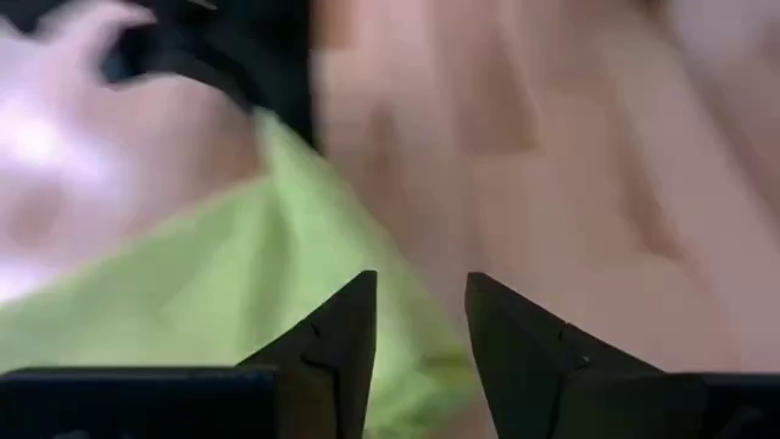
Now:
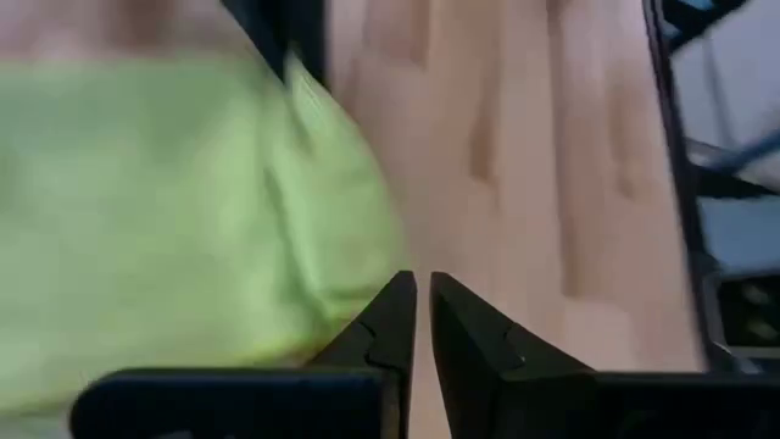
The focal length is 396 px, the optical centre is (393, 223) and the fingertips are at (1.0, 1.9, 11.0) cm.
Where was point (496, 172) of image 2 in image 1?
[680, 246]
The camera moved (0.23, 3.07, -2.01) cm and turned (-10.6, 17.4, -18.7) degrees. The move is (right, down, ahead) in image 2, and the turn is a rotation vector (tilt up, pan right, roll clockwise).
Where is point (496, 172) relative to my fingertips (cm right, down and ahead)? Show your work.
Match in image 1: (680, 246)
Lens distortion: small
Corrected for the turn = (680, 246) rotated by (10.6, -17.4, 18.7) degrees = (518, 235)
Shift in y = 235 - 172 = 63 px
Pixels from centre = 235 - 223 = 12 px
Depth = (focal length · move down - pixels from centre · move ahead) / shift = (396 · 3.07 - 12 · (-2.01)) / 63 = (1215.72 - (-24.12)) / 63 = 1239.84 / 63 = 19.7 cm
Right of the camera = (x - centre x) · depth / focal length = (496 - 393) · 19.7 / 396 = 5.1 cm
Down from the camera = (y - centre y) · depth / focal length = (172 - 223) · 19.7 / 396 = -2.5 cm
From the fingertips = (right, down, depth) - fingertips = (5.1, -2.5, 19.7) - (1.0, 1.9, 11.0) = (4.1, -4.4, 8.7) cm
Between the fingers? no
